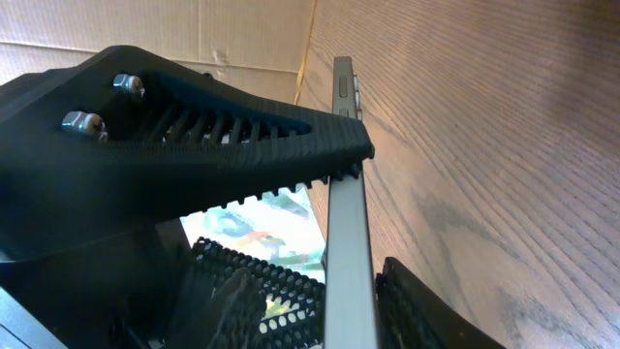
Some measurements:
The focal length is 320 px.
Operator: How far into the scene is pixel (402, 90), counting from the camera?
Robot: From the lens, pixel (402, 90) is about 33.1 cm away.
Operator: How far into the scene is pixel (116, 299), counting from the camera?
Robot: From the lens, pixel (116, 299) is about 9.3 cm away.
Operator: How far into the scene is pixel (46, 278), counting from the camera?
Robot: From the lens, pixel (46, 278) is about 6.6 cm away.
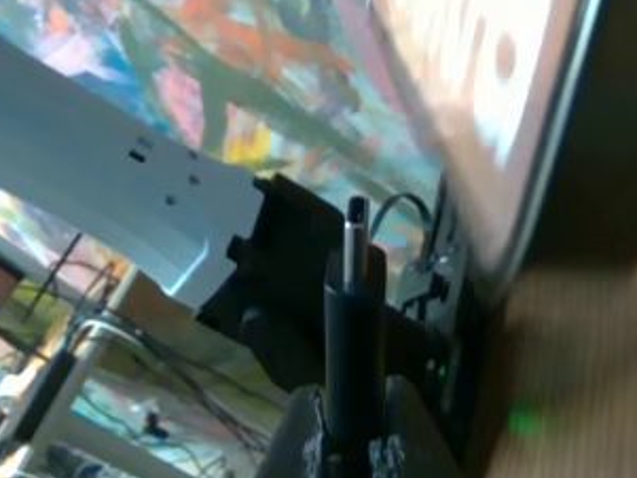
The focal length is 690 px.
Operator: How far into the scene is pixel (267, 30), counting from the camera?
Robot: From the lens, pixel (267, 30) is about 98.9 cm away.
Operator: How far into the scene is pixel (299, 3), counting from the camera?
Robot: From the lens, pixel (299, 3) is about 93.2 cm away.
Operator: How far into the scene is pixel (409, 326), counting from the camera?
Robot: From the lens, pixel (409, 326) is about 40.1 cm away.
